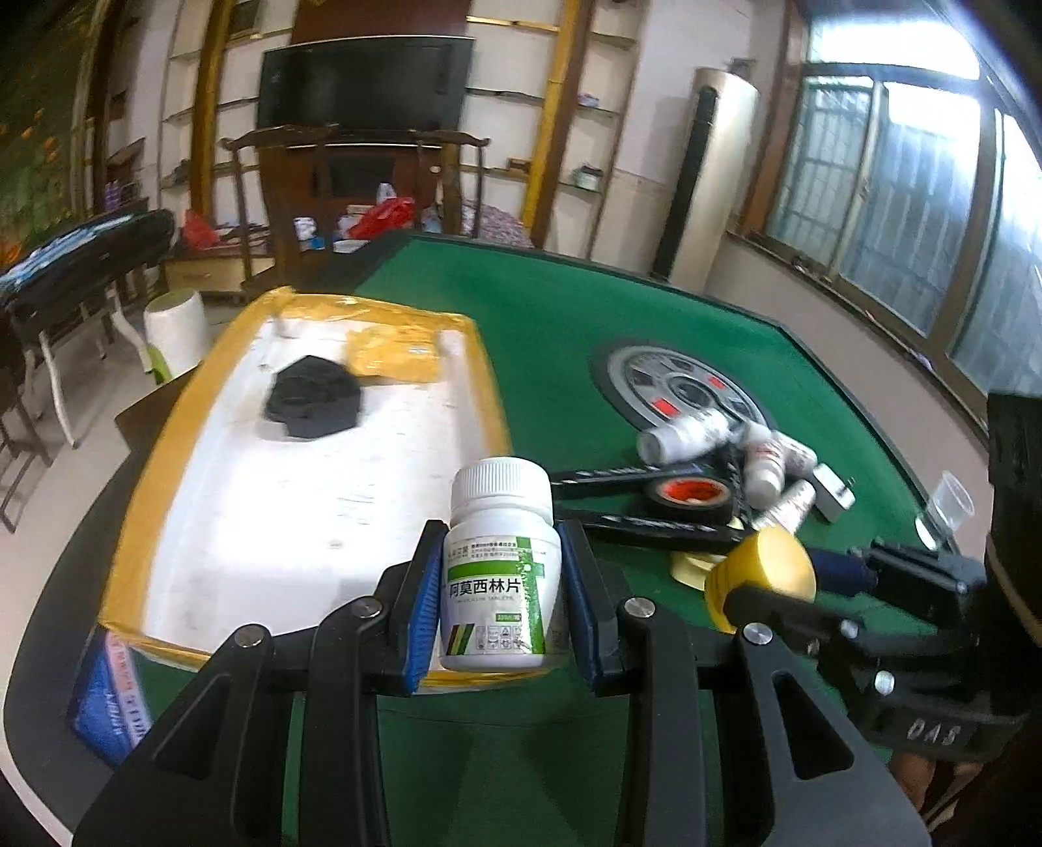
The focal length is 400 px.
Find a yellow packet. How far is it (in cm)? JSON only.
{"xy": [391, 349], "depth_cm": 29.2}
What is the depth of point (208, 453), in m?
0.200
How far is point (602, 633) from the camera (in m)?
0.071
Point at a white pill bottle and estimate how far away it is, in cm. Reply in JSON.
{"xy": [500, 567], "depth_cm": 9.0}
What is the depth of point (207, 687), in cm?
4.7
